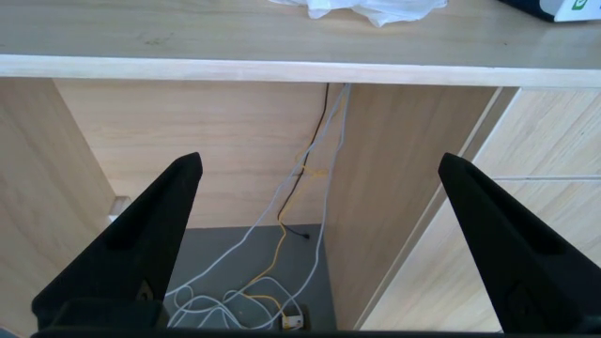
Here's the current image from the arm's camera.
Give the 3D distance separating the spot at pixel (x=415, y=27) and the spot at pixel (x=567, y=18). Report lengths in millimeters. The actual distance between the spot at pixel (x=415, y=27) and the spot at pixel (x=567, y=18) is close to 190mm.
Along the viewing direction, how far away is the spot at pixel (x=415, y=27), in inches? The distance from the camera to the spot at pixel (x=415, y=27) is 12.6in.
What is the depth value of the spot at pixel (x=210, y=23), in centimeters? Measured from the camera, the spot at pixel (x=210, y=23) is 29.1cm away.
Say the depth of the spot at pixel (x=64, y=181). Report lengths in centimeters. The range from the camera to the spot at pixel (x=64, y=181) is 79.2cm.
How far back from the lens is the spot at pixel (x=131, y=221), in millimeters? The spot at pixel (x=131, y=221) is at a depth of 89mm.
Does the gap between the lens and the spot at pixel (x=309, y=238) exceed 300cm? No.
